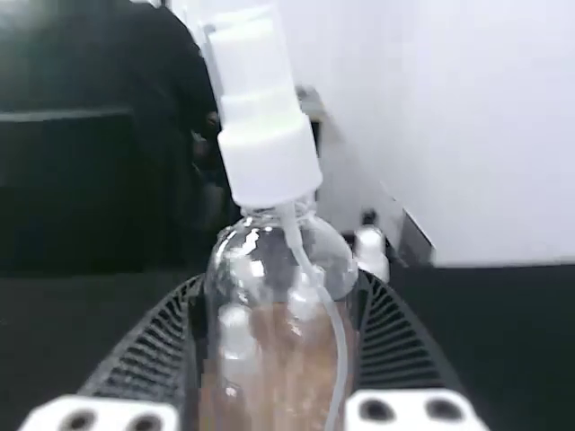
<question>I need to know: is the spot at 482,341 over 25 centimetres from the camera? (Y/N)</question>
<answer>Y</answer>
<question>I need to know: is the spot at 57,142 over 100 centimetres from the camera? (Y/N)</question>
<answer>N</answer>
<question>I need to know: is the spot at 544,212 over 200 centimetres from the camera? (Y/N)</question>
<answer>N</answer>
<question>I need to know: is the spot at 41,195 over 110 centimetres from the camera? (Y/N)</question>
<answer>N</answer>
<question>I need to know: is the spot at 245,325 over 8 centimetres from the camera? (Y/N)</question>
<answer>Y</answer>
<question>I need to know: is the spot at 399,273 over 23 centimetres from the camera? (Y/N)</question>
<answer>Y</answer>
